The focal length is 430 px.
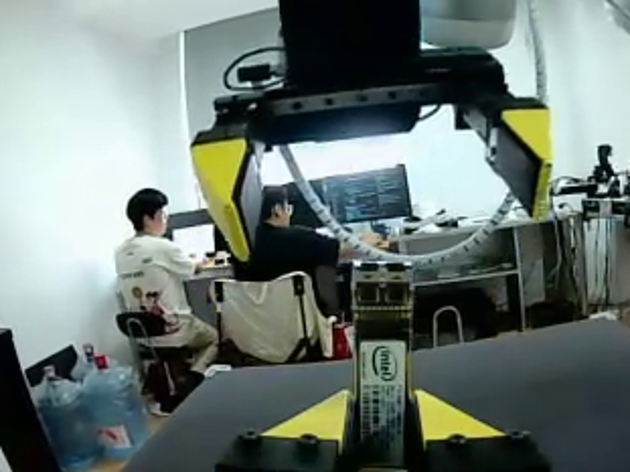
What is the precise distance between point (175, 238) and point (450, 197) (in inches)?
81.09

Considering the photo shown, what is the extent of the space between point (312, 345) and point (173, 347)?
86.1 cm

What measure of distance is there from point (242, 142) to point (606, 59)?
3.482 meters

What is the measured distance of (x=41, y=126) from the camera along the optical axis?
2.138 metres

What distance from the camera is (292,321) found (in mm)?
1869

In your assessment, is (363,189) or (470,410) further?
(363,189)

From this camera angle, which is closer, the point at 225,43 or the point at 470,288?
the point at 470,288

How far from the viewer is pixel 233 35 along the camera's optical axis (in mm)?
3142

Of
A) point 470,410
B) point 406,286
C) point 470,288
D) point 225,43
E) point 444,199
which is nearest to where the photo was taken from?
point 406,286

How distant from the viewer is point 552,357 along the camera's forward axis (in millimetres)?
504

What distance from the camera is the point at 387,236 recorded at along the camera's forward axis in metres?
2.616

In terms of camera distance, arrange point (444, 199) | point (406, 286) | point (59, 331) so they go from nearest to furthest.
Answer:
point (406, 286), point (59, 331), point (444, 199)

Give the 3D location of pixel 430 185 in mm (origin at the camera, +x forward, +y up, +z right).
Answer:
(2917, 360, 809)

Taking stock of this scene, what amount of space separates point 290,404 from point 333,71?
1.515 feet

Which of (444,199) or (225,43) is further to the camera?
(225,43)

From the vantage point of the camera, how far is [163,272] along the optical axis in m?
2.177

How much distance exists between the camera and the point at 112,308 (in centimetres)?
266.7

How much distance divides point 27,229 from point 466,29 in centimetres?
244.2

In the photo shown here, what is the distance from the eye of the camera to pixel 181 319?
2216mm

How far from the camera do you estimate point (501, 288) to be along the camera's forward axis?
2.645 m

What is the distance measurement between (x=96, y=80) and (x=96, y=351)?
6.049 ft

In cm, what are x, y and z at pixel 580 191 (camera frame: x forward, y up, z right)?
(216.7, 26.9, 156.0)

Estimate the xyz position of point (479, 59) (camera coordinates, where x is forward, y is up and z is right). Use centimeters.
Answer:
(18.0, 8.5, 7.6)
